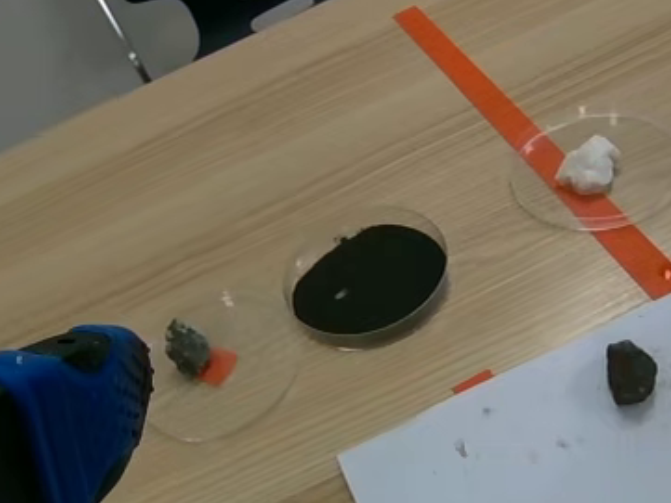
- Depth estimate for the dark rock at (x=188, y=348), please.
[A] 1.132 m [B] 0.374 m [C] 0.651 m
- B
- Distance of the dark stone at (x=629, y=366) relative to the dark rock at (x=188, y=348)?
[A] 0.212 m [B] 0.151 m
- A
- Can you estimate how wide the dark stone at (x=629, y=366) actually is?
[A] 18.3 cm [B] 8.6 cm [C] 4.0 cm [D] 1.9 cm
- D
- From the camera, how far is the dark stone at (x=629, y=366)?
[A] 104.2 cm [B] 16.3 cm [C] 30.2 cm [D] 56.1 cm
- C
